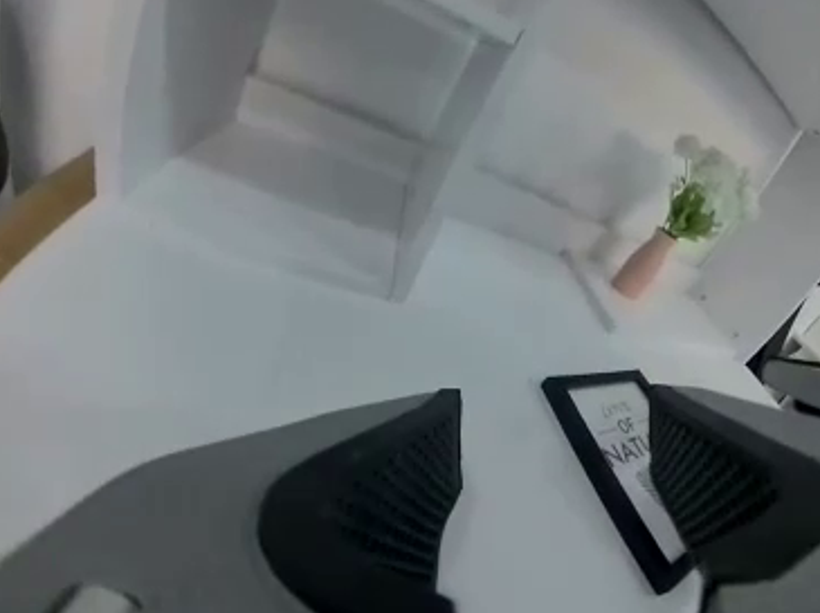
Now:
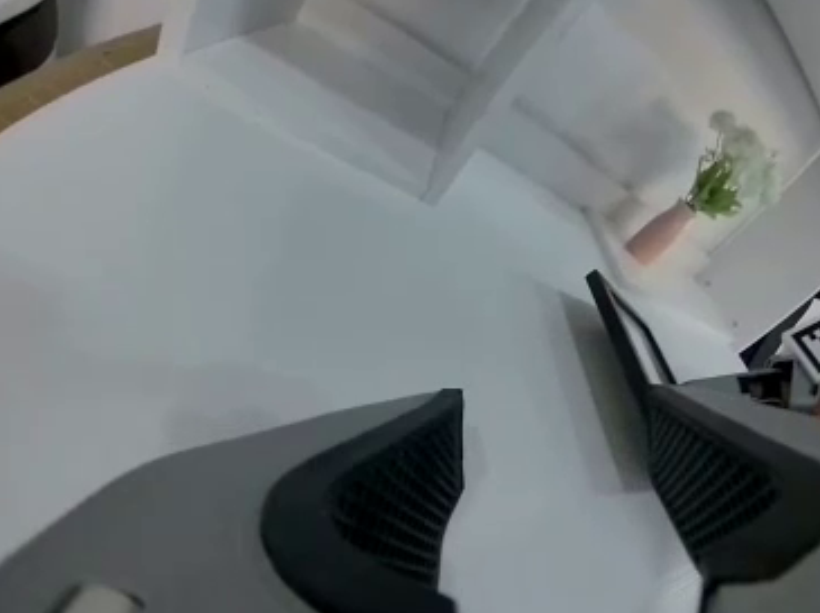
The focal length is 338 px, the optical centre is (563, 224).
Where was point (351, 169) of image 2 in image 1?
[313, 285]
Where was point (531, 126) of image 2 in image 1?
[494, 184]
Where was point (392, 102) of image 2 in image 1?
[345, 192]
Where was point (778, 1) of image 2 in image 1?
[724, 8]
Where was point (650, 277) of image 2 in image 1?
[640, 310]
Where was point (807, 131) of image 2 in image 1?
[775, 129]
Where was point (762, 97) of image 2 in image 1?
[724, 106]
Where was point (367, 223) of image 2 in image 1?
[337, 346]
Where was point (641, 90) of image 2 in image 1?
[600, 126]
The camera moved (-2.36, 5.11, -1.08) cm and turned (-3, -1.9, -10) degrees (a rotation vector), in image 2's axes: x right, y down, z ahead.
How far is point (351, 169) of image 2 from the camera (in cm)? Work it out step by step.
Same point in image 1: (313, 285)
Lens distortion: too large to triangulate
Depth ≈ 27.0 cm
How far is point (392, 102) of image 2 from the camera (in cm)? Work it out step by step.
Same point in image 1: (345, 192)
Lens distortion: too large to triangulate
Depth ≈ 38.0 cm
